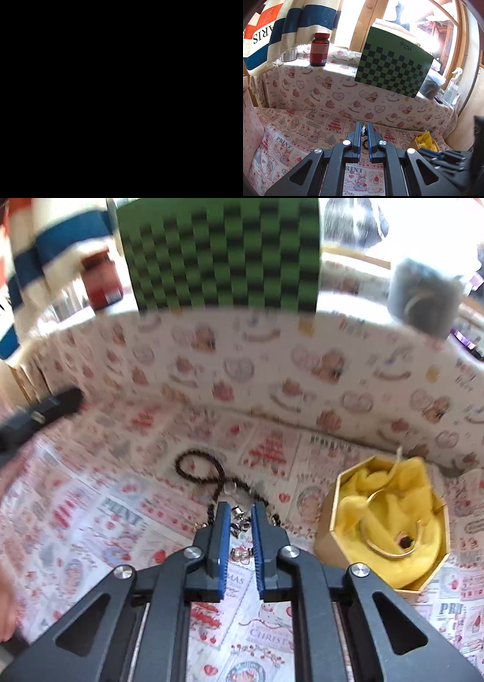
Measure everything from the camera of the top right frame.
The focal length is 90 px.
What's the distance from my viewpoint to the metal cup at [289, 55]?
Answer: 22 cm
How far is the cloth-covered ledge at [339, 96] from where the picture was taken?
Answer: 26 cm
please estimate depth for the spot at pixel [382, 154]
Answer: 7 cm
